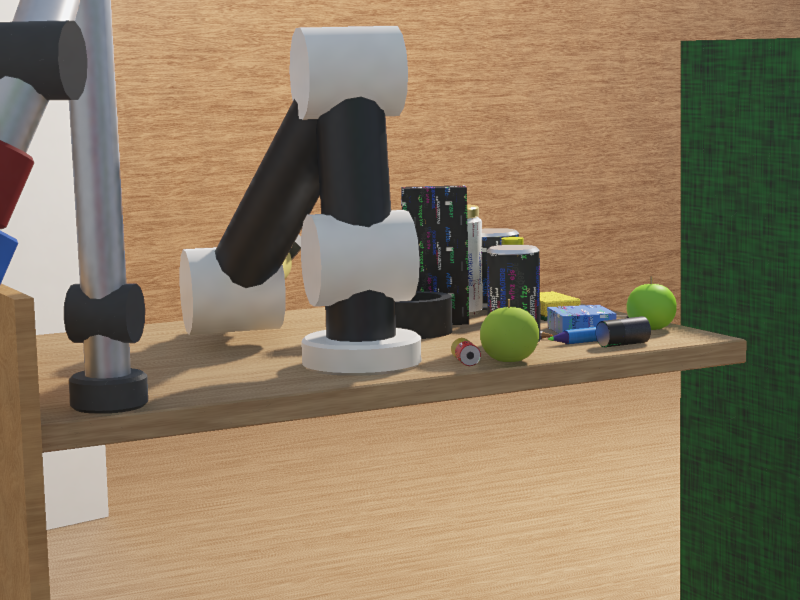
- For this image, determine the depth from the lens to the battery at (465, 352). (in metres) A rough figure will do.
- 2.0m
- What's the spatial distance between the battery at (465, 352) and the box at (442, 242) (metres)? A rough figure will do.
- 0.3m
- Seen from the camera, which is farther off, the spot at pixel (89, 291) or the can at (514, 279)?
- The can at (514, 279)
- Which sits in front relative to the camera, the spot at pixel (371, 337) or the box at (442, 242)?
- The spot at pixel (371, 337)
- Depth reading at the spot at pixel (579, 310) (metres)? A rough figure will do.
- 2.2m
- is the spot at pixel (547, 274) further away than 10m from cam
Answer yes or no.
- No
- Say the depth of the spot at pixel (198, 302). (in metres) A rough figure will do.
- 2.1m
